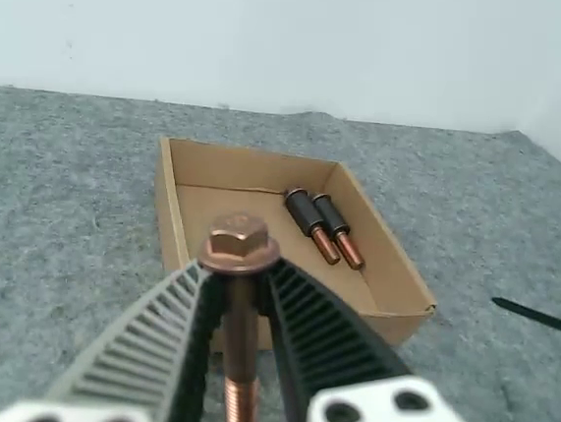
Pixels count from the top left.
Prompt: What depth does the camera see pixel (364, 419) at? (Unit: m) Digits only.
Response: 0.070

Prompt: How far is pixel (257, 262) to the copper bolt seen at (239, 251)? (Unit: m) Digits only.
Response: 0.006

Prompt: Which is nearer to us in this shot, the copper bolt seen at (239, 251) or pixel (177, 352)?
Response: pixel (177, 352)

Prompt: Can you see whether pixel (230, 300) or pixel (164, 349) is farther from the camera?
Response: pixel (230, 300)

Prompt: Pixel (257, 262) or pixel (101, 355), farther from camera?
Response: pixel (257, 262)

